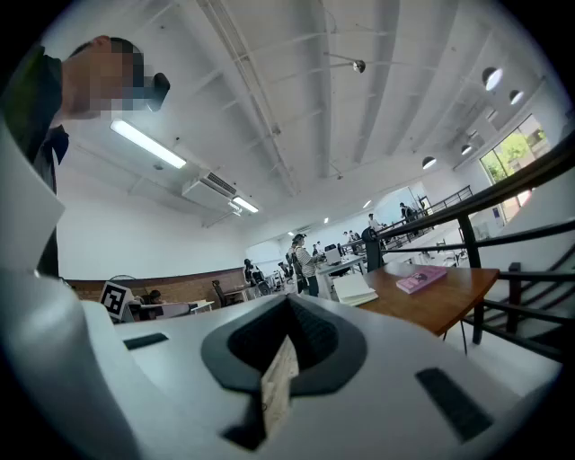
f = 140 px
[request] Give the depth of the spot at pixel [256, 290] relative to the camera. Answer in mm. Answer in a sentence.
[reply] Seen from the camera, the spot at pixel [256, 290] lies at a depth of 3616 millimeters.
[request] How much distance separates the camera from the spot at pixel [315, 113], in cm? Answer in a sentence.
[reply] The range from the camera to the spot at pixel [315, 113] is 220.7 centimeters.
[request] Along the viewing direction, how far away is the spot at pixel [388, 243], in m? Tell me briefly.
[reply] The depth of the spot at pixel [388, 243] is 4.259 meters.
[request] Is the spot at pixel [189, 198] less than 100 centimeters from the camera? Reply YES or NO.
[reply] NO.
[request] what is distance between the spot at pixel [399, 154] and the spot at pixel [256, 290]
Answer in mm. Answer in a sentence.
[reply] The 3D distance between the spot at pixel [399, 154] and the spot at pixel [256, 290] comes to 7229 millimeters.
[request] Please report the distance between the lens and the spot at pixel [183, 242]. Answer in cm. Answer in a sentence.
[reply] The spot at pixel [183, 242] appears at a camera distance of 292.8 centimeters.
